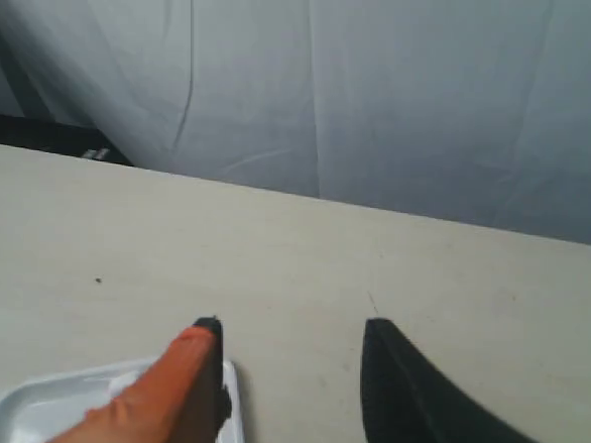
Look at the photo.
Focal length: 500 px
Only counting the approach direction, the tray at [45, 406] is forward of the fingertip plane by 22.6 centimeters.
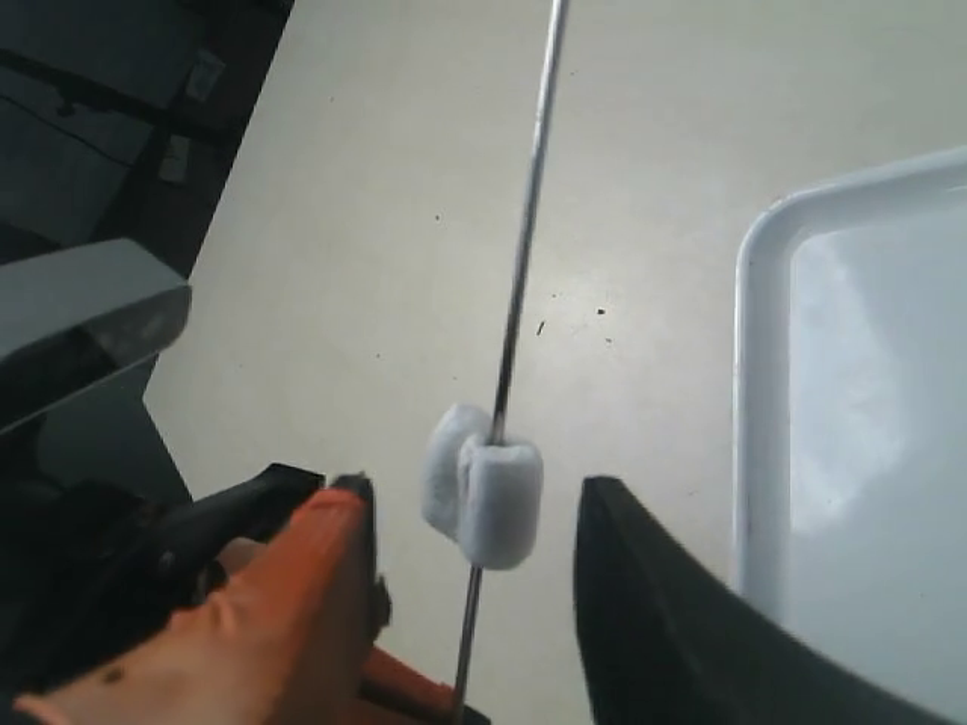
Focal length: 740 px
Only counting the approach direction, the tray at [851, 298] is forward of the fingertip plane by 16.9 centimeters.
